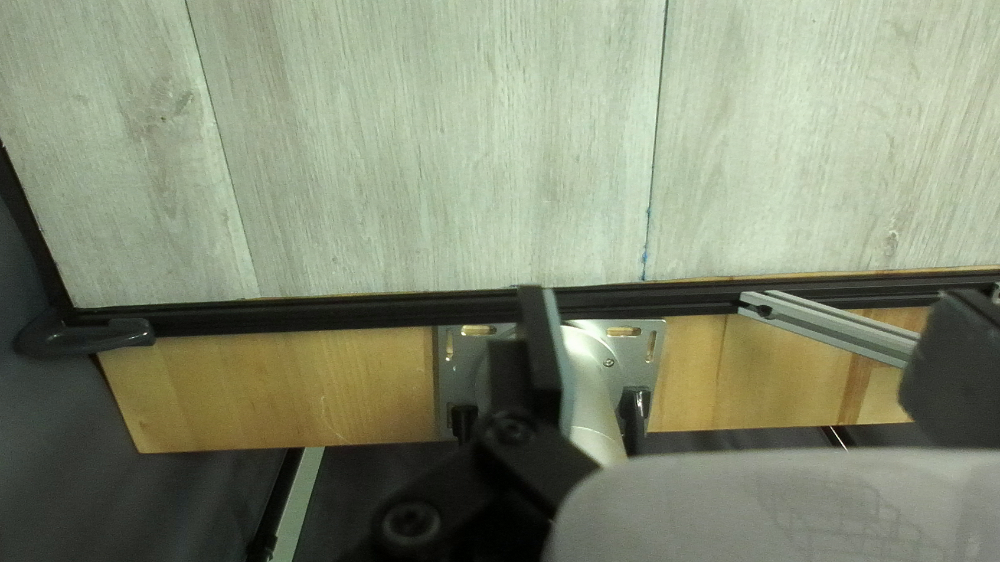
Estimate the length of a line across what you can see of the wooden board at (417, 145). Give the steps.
Real span ≈ 30.4 cm
Edge pixels: (225, 145), (652, 145)
Span in the image = 652 − 225 = 427 px
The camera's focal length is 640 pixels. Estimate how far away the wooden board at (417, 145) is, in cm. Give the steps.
Depth = focal length × real span ÷ span in the image = 640 × 30.4 ÷ 427 = 45.6 cm
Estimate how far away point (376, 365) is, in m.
0.551
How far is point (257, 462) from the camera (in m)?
0.793
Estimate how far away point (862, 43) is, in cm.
41.6
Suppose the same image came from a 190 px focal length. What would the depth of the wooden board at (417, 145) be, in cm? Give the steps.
Depth = focal length × real span ÷ span in the image = 190 × 30.4 ÷ 427 = 13.5 cm
